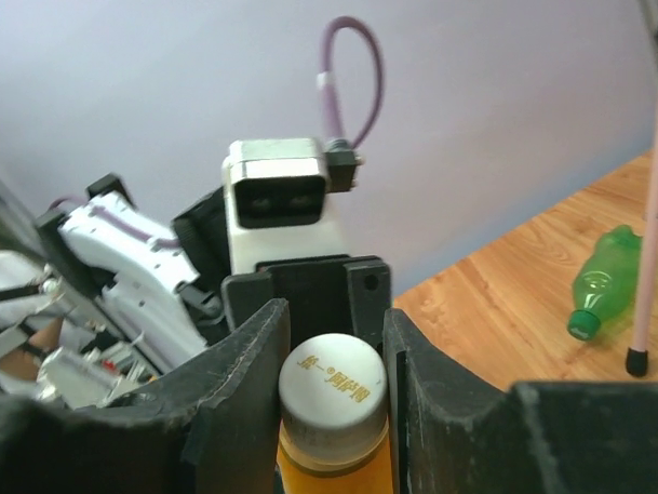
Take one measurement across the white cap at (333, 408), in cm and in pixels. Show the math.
Real span: about 3.6 cm
Opposite edges: (333, 334), (333, 470)
Span in pixels = 470 - 334 = 136 px
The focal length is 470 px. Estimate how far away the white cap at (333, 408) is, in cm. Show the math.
Depth = focal length * real span / span in pixels = 470 * 3.6 / 136 = 12.4 cm
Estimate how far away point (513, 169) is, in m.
0.796
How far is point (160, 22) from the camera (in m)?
0.655
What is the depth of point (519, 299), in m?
0.645
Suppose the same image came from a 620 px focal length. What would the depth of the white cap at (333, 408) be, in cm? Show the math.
Depth = focal length * real span / span in pixels = 620 * 3.6 / 136 = 16.4 cm
